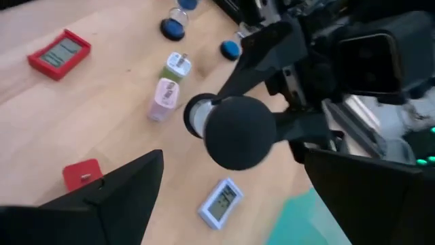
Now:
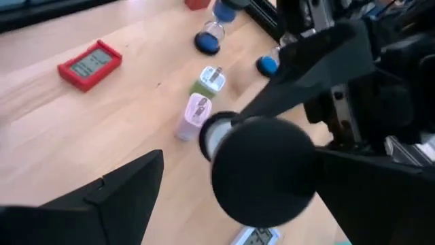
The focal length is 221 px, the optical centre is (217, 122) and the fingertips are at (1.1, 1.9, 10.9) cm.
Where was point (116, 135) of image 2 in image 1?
[92, 119]
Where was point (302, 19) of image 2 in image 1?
[257, 13]
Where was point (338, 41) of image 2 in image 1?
[281, 36]
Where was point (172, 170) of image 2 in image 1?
[148, 147]
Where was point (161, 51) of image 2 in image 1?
[128, 38]
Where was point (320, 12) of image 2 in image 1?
[268, 10]
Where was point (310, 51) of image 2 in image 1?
[264, 42]
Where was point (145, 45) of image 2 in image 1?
[113, 33]
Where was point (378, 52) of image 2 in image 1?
[311, 39]
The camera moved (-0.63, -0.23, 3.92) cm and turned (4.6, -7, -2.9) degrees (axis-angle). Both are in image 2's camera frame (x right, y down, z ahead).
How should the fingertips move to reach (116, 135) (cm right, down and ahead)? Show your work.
In image 1: (92, 119)
Lens distortion: small, but the parallax is too slight for a reliable depth
Estimated depth ≈ 24.2 cm
Right of the camera = (x - centre x) × depth / focal length = (116 - 217) × 24.2 / 221 = -11.1 cm
Down from the camera = (y - centre y) × depth / focal length = (135 - 122) × 24.2 / 221 = 1.4 cm
Offset = (right, down, depth) - fingertips = (-11.1, 1.4, 24.2) - (1.1, 1.9, 10.9) = (-12.2, -0.5, 13.3) cm
Between the fingers? no
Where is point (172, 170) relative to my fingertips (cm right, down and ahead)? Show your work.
In image 1: (148, 147)
Lens distortion: small
Corrected for the turn = (148, 147) rotated by (-4.6, 7, 2.9) degrees = (174, 161)
Shift in y = 161 - 170 = -9 px, too small to triangulate
Estimated depth ≈ 25.3 cm
Right of the camera = (x - centre x) × depth / focal length = (172 - 217) × 25.3 / 221 = -5.2 cm
Down from the camera = (y - centre y) × depth / focal length = (170 - 122) × 25.3 / 221 = 5.5 cm
Offset = (right, down, depth) - fingertips = (-5.2, 5.5, 25.3) - (1.1, 1.9, 10.9) = (-6.3, 3.6, 14.4) cm
Between the fingers? no
